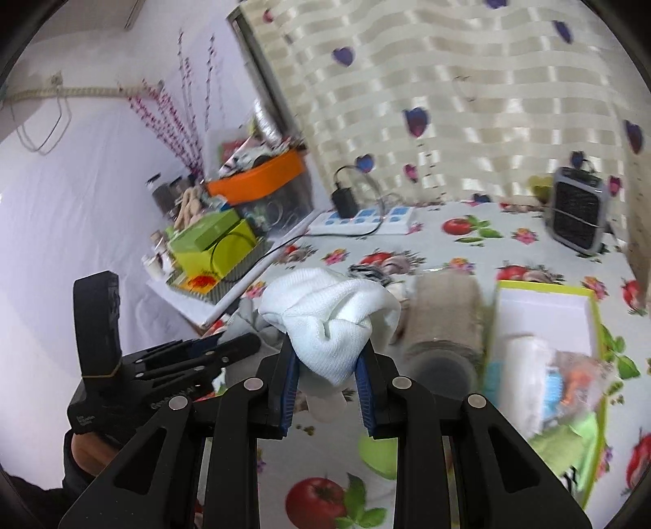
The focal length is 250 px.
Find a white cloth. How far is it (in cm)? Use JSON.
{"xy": [328, 313], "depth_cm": 9.7}
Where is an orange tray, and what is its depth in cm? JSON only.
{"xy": [258, 182], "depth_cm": 58.6}
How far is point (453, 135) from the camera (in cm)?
39.4
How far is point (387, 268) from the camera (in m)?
0.423
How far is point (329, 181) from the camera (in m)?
0.684
